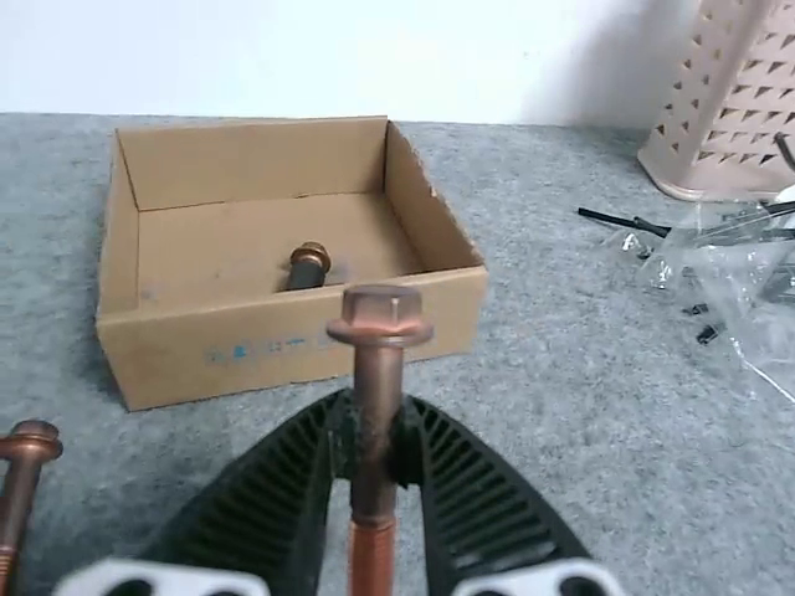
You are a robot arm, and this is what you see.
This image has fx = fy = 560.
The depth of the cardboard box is 22.5 cm.
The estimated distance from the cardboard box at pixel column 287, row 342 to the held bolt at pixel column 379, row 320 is 12.2 cm.
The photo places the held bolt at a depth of 11.1 cm.
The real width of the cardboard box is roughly 15.3 cm.
